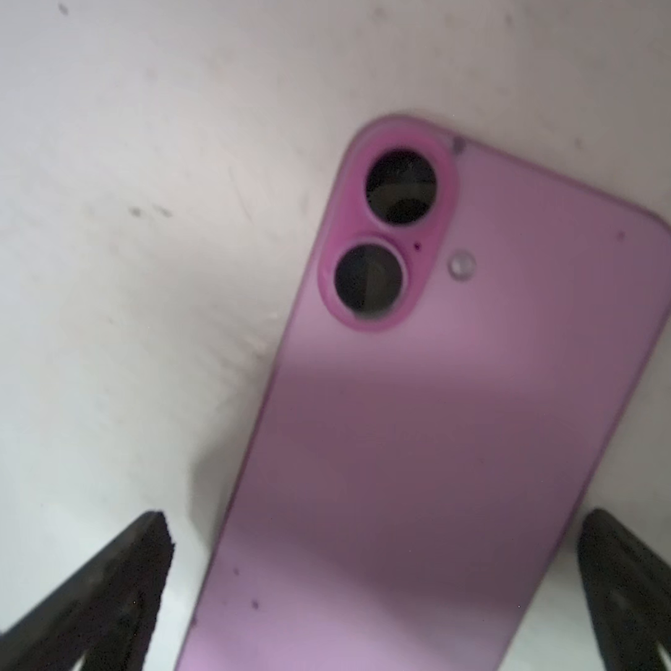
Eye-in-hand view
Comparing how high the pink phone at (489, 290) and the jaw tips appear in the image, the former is higher.
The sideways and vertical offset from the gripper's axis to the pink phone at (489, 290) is 0.03m to the right and 0.05m up.
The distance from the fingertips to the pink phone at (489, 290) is 0.06m.
